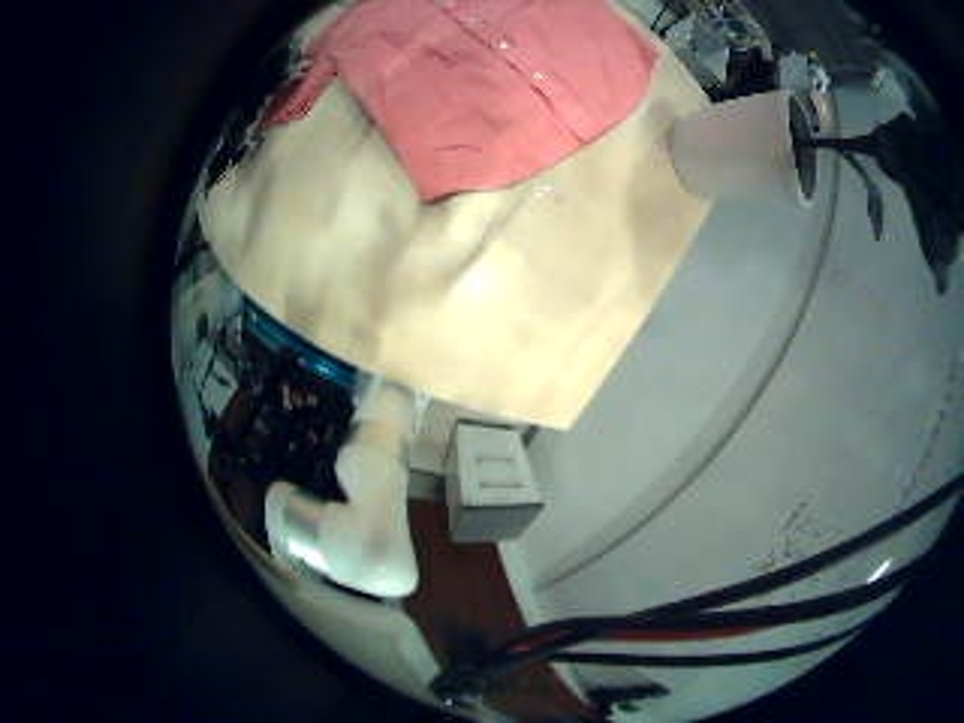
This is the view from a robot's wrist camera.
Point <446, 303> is 0 millimetres above the tabletop.
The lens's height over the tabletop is 310 millimetres.
